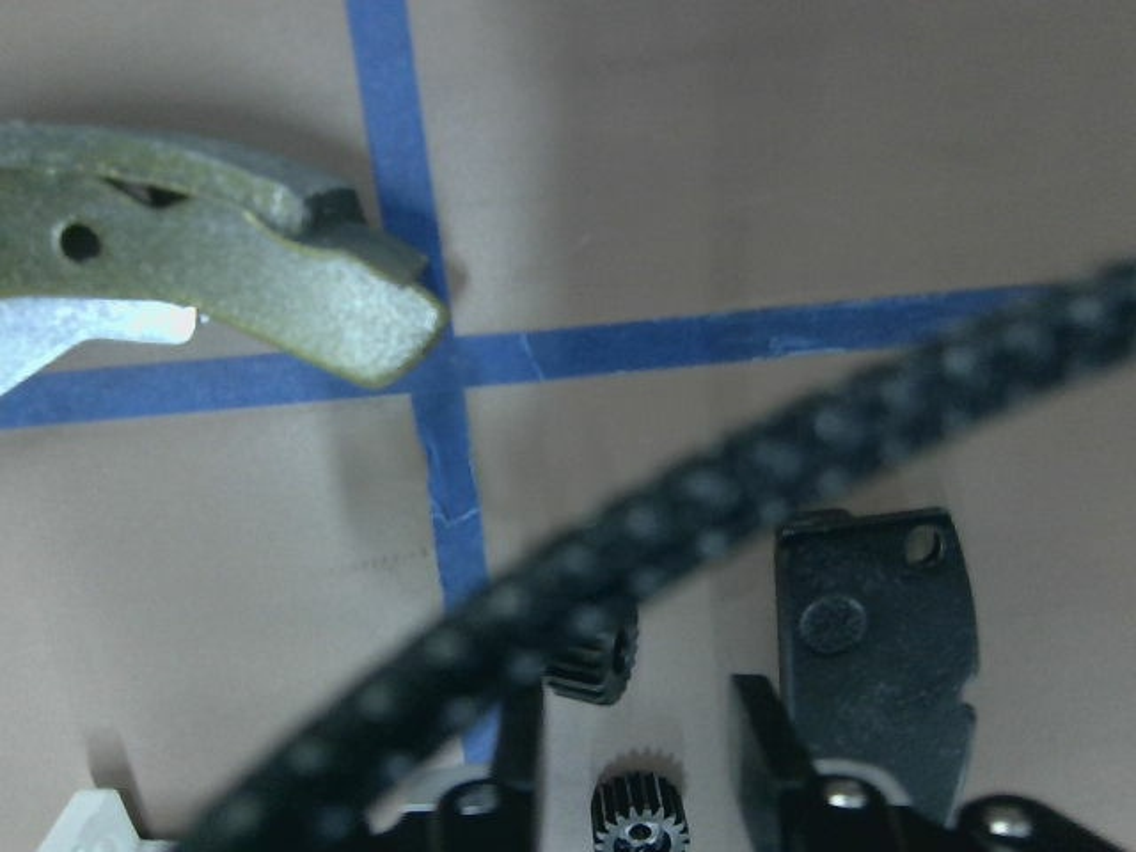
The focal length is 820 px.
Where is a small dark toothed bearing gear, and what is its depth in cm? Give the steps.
Location: (636, 808)
Endpoints: (591, 812), (684, 812)
Size in pixels = 684 - 591 = 93 px
True size ≈ 2.1 cm
Depth = focal length × true size / size in pixels = 820 × 2.1 / 93 = 18.5 cm
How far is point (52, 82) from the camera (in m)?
0.139
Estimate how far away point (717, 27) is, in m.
0.141
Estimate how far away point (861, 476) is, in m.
0.168
